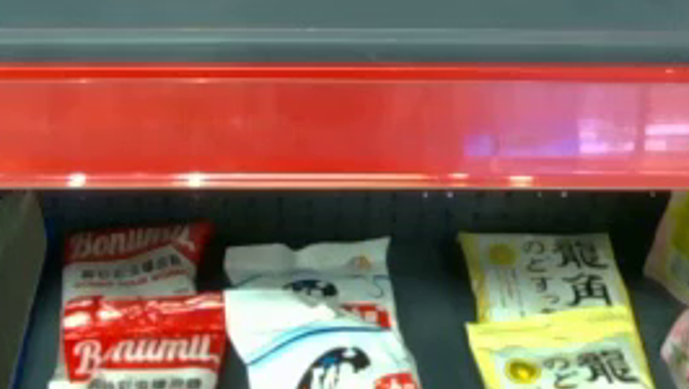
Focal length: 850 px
What's the z-distance of the surface at column 123, row 219 from the camera?
A. 137.0 cm
B. 66.7 cm
B.
Quick check: how far is the surface at column 249, row 164 from the surface at column 666, row 159?
A. 19.4 cm
B. 12.5 cm
B.
Tell me how far into the scene the surface at column 441, row 330 sits, measured from the camera.
A. 62.7 cm
B. 28.7 cm
A.
distance camera the surface at column 249, row 164
A. 25.5 cm
B. 15.6 cm
A.
From this vantage point, how far off is the surface at column 666, row 159?
A. 5.6 cm
B. 12.1 cm
C. 56.4 cm
D. 26.1 cm
D.
From where this photo was taken, how far away is the surface at column 679, row 84?
A. 12.9 cm
B. 3.3 cm
C. 6.6 cm
D. 25.5 cm
D.
